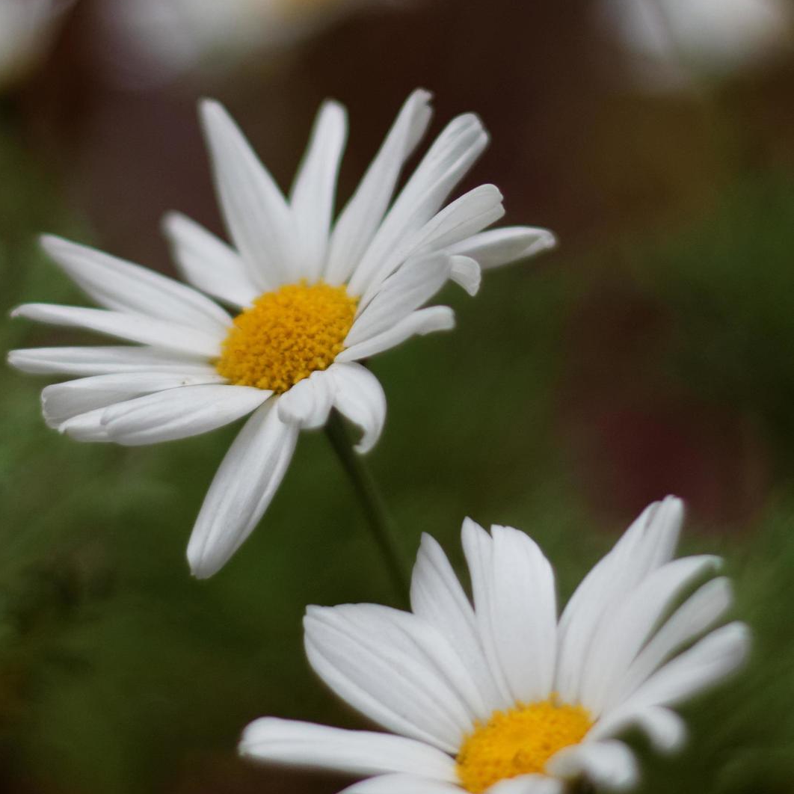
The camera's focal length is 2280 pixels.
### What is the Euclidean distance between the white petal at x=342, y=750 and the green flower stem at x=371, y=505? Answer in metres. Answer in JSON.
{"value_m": 0.032}

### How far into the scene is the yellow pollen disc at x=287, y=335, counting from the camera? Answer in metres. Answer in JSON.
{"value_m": 0.225}

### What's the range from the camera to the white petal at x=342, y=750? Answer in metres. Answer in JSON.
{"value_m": 0.191}

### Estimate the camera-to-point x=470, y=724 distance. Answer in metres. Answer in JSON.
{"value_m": 0.202}

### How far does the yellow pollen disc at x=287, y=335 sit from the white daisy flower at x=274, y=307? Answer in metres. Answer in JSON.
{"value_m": 0.006}

